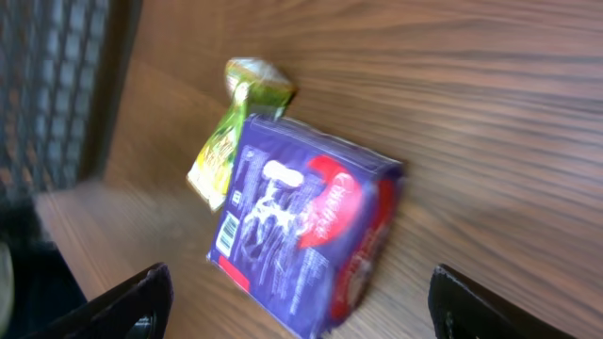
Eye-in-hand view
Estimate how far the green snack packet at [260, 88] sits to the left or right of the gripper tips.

Measured left/right from the fingertips, the green snack packet sits 3.1 cm left.

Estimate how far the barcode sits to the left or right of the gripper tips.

Measured left/right from the fingertips, the barcode sits 5.5 cm left.

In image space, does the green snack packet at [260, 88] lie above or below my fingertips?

In the camera image, the green snack packet at [260, 88] is above the fingertips.

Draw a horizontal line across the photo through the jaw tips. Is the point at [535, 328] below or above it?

The point at [535, 328] appears below the jaw tips in the photo.

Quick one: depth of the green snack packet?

The camera is separated from the green snack packet by 24.1 cm.

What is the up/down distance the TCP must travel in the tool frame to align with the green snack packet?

To line the gripper up with the green snack packet in its own frame, it must move 2.8 cm up.

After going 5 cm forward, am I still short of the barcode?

Yes

